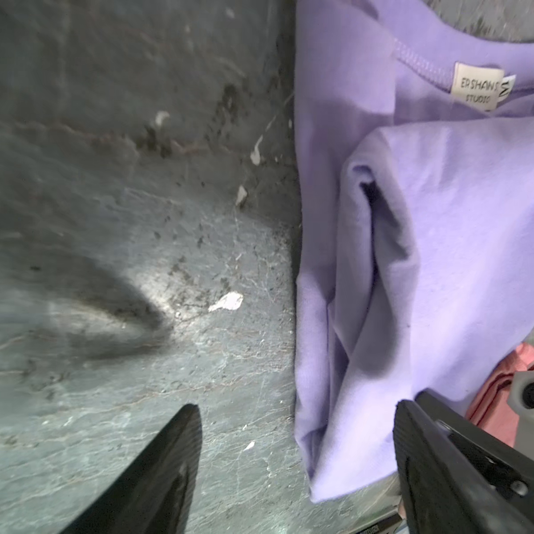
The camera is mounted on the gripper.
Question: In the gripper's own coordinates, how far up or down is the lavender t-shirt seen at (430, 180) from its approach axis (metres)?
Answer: It's 0.061 m up.

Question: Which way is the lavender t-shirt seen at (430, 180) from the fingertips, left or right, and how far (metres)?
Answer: About 0.050 m to the right, I think.

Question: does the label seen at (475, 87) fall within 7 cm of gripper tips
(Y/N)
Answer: N

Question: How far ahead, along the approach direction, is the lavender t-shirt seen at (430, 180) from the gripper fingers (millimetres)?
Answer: Looks like 49 mm.

